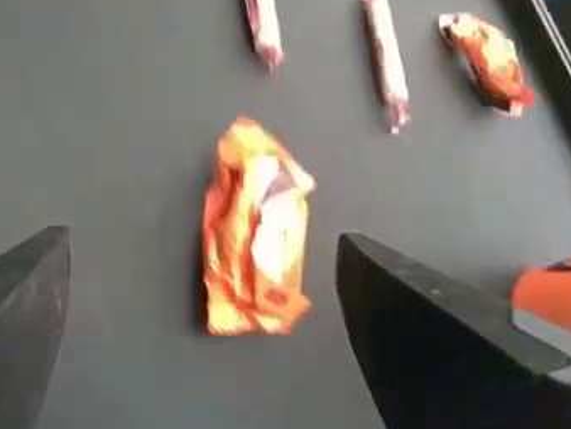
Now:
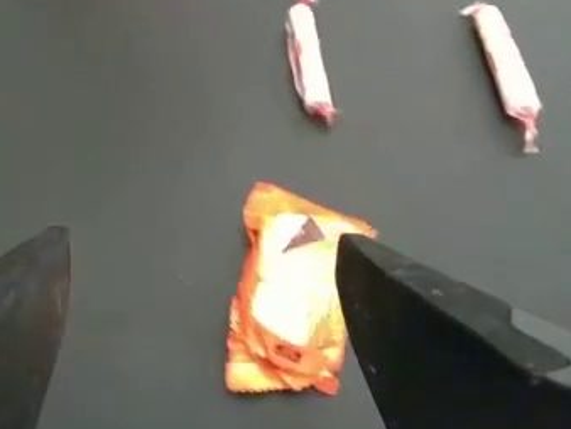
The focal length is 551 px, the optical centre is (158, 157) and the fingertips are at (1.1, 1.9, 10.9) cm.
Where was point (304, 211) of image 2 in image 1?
[276, 154]
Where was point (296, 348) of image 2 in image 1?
[284, 293]
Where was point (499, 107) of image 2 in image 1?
[376, 89]
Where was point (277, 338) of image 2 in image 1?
[272, 284]
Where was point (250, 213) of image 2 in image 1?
[231, 148]
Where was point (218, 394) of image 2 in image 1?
[189, 330]
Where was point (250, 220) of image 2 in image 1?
[229, 154]
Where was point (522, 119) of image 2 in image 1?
[396, 105]
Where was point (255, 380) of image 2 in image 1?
[231, 321]
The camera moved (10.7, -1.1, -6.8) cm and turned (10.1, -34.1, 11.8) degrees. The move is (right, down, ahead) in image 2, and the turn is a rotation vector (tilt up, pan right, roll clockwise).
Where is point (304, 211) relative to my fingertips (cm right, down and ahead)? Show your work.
In image 1: (276, 154)
Lens distortion: small
Corrected for the turn = (276, 154) rotated by (-10.1, 34.1, -11.8) degrees = (743, 195)
Shift in x = 743 − 304 = 439 px
Pixels from centre = 743 − 158 = 585 px
Depth = (focal length × move right − pixels from centre × move ahead) ÷ shift = (551 × 10.7 − 585 × (-6.8)) ÷ 439 = (5895.7 − (-3978)) ÷ 439 = 9873.7 ÷ 439 = 22.5 cm
Right of the camera = (x − centre x) × depth ÷ focal length = (304 − 158) × 22.5 ÷ 551 = 6.0 cm
Down from the camera = (y − centre y) × depth ÷ focal length = (211 − 157) × 22.5 ÷ 551 = 2.2 cm
Offset = (right, down, depth) − fingertips = (6.0, 2.2, 22.5) − (1.1, 1.9, 10.9) = (4.9, 0.3, 11.6) cm
Between the fingers? no
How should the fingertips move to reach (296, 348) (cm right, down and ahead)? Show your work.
In image 1: (284, 293)
Lens distortion: small
Corrected for the turn = (284, 293) rotated by (-10.1, 34.1, -11.8) degrees = (843, 406)
Shift in x = 843 − 296 = 547 px
Pixels from centre = 843 − 158 = 685 px
Depth = (focal length × move right − pixels from centre × move ahead) ÷ shift = (551 × 10.7 − 685 × (-6.8)) ÷ 547 = (5895.7 − (-4658)) ÷ 547 = 10553.7 ÷ 547 = 19.3 cm
Right of the camera = (x − centre x) × depth ÷ focal length = (296 − 158) × 19.3 ÷ 551 = 4.8 cm
Down from the camera = (y − centre y) × depth ÷ focal length = (348 − 157) × 19.3 ÷ 551 = 6.7 cm
Offset = (right, down, depth) − fingertips = (4.8, 6.7, 19.3) − (1.1, 1.9, 10.9) = (3.7, 4.8, 8.4) cm
Between the fingers? no
